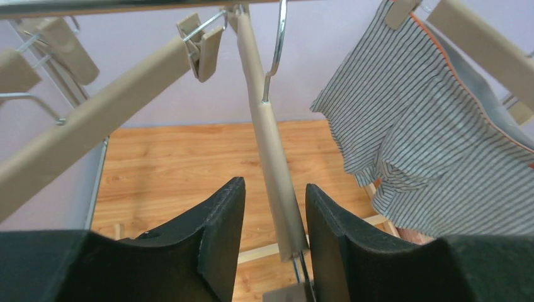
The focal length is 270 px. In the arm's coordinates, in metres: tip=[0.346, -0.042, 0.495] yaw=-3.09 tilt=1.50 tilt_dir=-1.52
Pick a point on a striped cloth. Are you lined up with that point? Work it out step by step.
Striped cloth: at (417, 138)
Going straight down, the gripper lands at: (270, 187)
Offset right in the image ≈ 0.184 m
Offset up in the image ≈ 0.139 m
Image right, in the arm's axes = (cos(yaw), sin(yaw)) = (cos(-3.09), sin(-3.09)) = (-0.999, -0.052)
Image up, in the arm's axes = (-sin(yaw), cos(yaw)) = (0.052, -0.999)
Move = offset right × image right + offset up × image up = 0.184 × (-0.999, -0.052) + 0.139 × (0.052, -0.999) = (-0.177, -0.148) m
Goal = tip + move = (0.346, -0.042) + (-0.177, -0.148) = (0.169, -0.190) m
Distance to move = √((-0.177)² + (-0.148)²) = 0.231 m
Lined up (within 0.02 m)? 0.231 ≥ 0.02, so no
